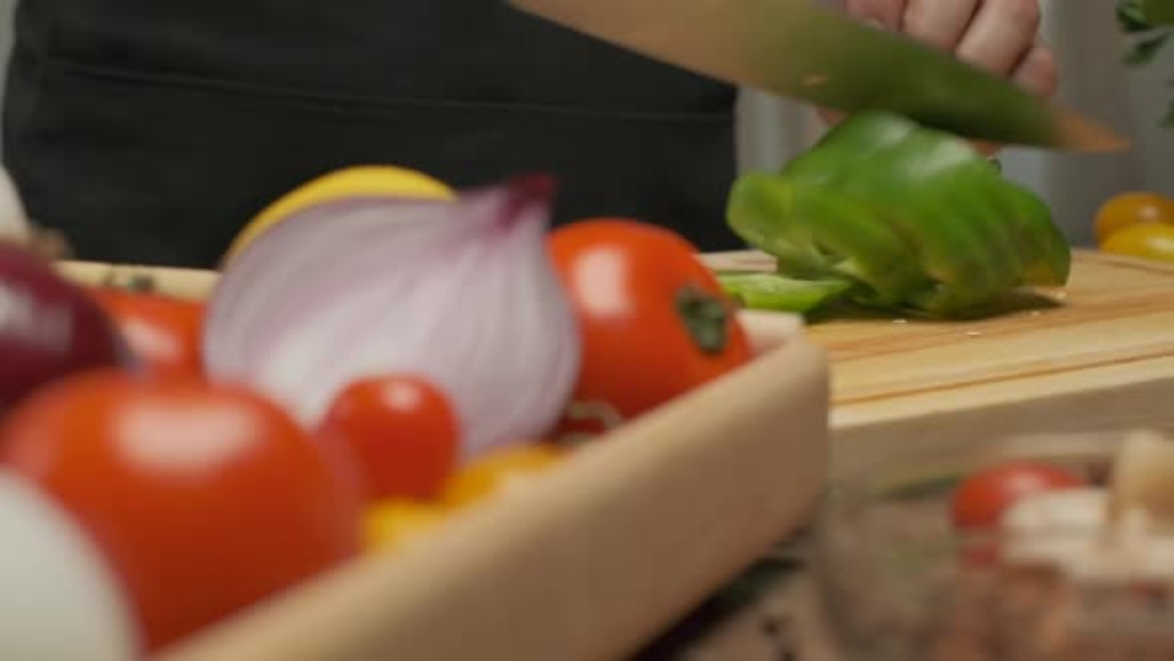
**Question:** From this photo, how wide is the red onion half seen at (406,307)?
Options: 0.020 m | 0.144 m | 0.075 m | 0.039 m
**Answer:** 0.075 m

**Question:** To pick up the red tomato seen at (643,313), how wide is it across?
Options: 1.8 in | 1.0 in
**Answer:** 1.8 in

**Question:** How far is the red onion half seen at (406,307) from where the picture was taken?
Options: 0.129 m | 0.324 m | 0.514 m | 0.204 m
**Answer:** 0.514 m

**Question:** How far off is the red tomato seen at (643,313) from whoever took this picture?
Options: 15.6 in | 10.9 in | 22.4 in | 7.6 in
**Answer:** 22.4 in

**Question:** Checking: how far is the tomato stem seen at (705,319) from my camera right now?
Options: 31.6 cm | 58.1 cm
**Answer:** 58.1 cm

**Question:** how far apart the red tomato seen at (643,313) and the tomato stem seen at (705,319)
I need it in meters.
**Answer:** 0.019 m.

